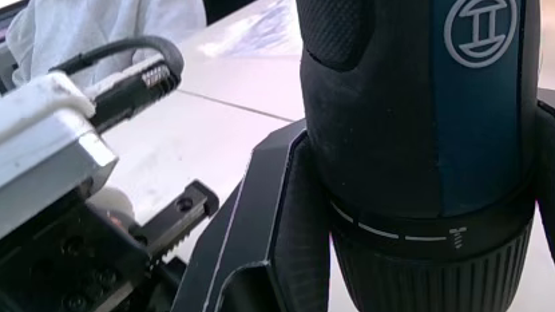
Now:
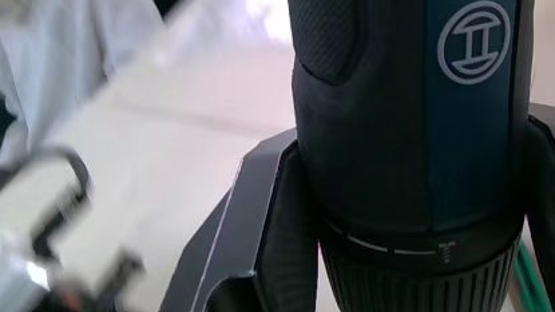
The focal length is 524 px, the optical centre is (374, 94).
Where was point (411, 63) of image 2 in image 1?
moved
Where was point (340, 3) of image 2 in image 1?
on the gripper
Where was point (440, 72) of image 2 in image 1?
moved
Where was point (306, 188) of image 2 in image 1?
on the gripper
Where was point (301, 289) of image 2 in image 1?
on the gripper
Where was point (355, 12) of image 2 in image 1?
on the gripper
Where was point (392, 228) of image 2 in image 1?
on the gripper
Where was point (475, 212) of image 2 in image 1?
on the gripper
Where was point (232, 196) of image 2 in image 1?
on the gripper
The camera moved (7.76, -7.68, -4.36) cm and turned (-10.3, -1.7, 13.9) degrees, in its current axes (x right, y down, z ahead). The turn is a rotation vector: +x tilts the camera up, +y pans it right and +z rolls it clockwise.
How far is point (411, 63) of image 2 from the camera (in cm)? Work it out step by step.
Same point in image 1: it moved, so can't triangulate
Depth ≈ 6.3 cm
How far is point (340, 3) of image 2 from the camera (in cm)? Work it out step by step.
Same point in image 1: it moves with the camera, so can't triangulate
Depth ≈ 6.3 cm
